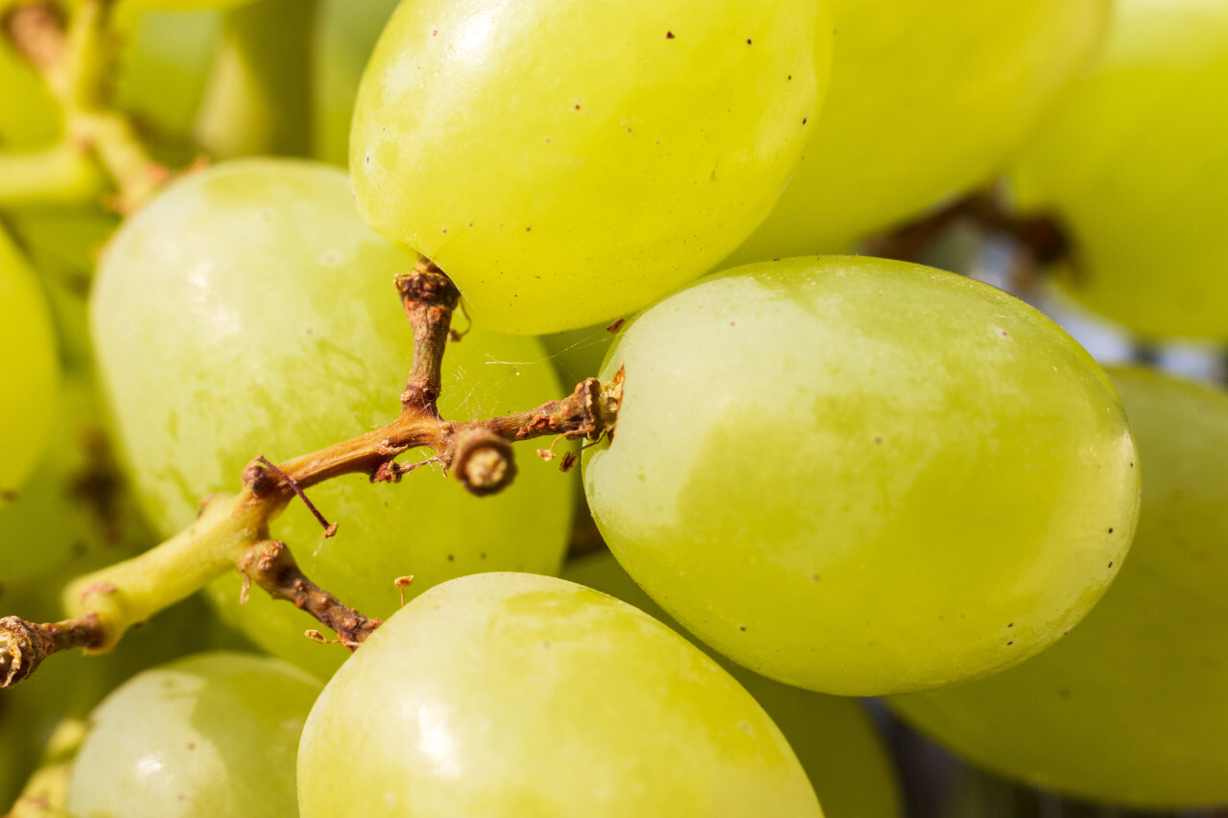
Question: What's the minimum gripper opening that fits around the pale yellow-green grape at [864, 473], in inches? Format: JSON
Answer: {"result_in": 0.7}

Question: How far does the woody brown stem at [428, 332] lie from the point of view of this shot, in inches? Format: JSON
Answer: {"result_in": 2.6}

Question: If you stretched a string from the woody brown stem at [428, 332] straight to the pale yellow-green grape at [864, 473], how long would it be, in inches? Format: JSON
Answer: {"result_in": 0.8}

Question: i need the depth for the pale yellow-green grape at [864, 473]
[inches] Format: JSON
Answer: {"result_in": 2.3}

